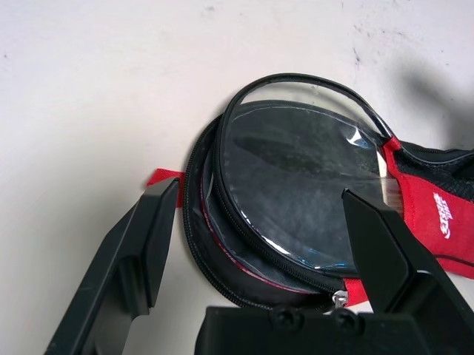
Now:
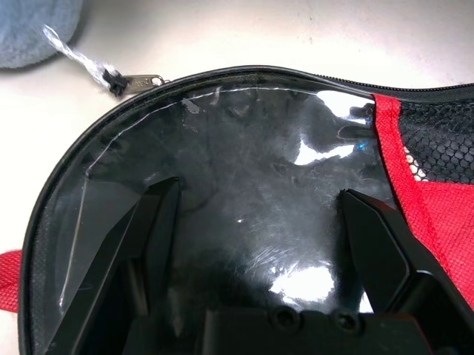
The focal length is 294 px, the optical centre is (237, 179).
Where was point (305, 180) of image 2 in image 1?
[347, 152]
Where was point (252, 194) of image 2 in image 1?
[319, 147]
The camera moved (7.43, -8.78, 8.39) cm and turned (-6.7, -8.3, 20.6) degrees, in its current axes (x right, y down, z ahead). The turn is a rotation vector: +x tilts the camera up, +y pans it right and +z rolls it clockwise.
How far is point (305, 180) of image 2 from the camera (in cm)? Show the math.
Same point in image 1: (347, 152)
Lens distortion: small
With the camera's turn undone = (347, 152) rotated by (6.7, 8.3, -20.6) degrees = (376, 66)
Parallax in y = 66 − 180 = -114 px
Pixels from centre = 66 − 179 = -113 px
Depth = (focal length × move down − pixels from centre × move ahead) ÷ parallax = (294 × (-8.78) − (-113) × 8.39) ÷ (-114) = (-2581.32 − (-948.07)) ÷ (-114) = -1633.25 ÷ (-114) = 14.3 cm
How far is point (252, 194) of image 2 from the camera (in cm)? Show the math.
Same point in image 1: (319, 147)
Lens distortion: small
With the camera's turn undone = (319, 147) rotated by (6.7, 8.3, -20.6) degrees = (345, 73)
Parallax in y = 73 − 194 = -121 px
Pixels from centre = 73 − 179 = -106 px
Depth = (focal length × move down − pixels from centre × move ahead) ÷ parallax = (294 × (-8.78) − (-106) × 8.39) ÷ (-121) = (-2581.32 − (-889.34)) ÷ (-121) = -1691.98 ÷ (-121) = 14.0 cm
